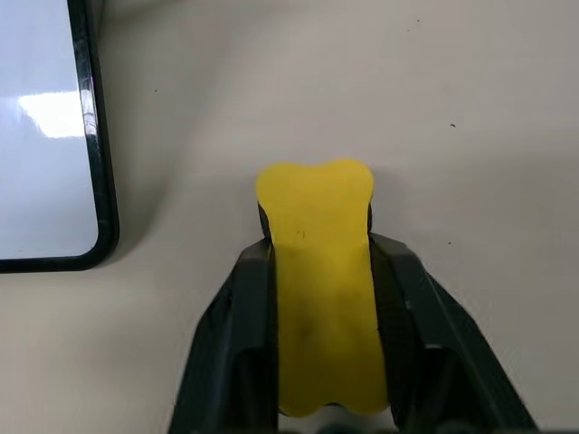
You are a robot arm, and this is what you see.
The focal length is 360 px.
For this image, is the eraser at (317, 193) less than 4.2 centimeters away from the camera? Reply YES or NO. NO
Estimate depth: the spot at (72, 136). roughly 9.3 centimeters
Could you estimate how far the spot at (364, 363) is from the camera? roughly 8.0 centimeters
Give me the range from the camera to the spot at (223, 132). roughly 11.0 centimeters
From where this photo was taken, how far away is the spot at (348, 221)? roughly 9.4 centimeters
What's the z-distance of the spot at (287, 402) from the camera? roughly 7.8 centimeters
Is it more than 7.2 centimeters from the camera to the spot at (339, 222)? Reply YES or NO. YES
